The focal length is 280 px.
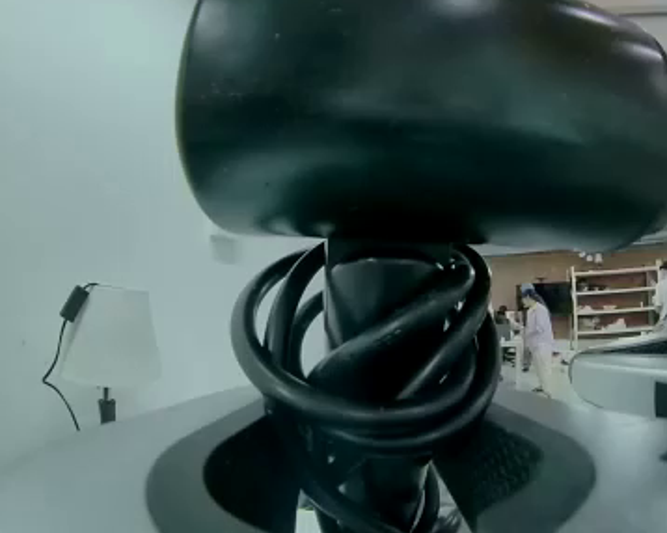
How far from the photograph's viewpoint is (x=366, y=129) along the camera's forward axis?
5.3 centimetres

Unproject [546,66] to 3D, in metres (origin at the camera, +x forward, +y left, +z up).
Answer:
(0.038, -0.041, 0.040)

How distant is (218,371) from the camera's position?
0.87 meters

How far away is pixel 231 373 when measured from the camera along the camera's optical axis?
35.67 inches

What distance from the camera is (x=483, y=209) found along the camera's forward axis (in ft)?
0.21

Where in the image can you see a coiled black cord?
(362,364)

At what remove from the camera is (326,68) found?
47 mm

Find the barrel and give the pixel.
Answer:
[429, 101]

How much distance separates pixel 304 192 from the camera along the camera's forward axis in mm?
68

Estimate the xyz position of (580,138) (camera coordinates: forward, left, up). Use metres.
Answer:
(0.043, -0.052, 0.027)

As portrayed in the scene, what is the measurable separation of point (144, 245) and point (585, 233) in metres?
0.85

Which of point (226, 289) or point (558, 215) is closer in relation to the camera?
point (558, 215)

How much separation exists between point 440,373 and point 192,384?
903 millimetres

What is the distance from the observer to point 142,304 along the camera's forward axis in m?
0.53

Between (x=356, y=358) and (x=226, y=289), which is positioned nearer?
(x=356, y=358)

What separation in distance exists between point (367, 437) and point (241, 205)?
0.07m

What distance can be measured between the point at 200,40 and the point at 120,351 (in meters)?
0.60

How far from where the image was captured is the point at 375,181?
62 mm

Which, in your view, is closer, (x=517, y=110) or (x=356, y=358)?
(x=517, y=110)
